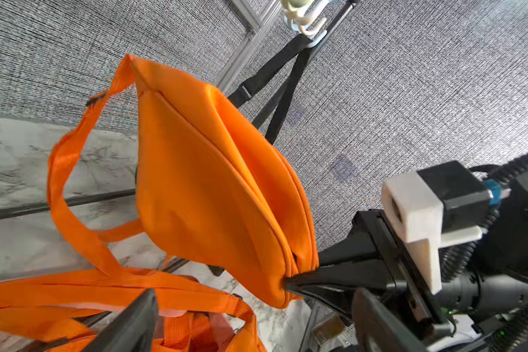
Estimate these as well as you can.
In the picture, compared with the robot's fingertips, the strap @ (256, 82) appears higher.
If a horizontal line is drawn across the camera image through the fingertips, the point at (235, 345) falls below it.
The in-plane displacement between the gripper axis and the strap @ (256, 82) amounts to 0.9 cm to the right and 3.6 cm up.
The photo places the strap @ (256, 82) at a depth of 37.9 cm.
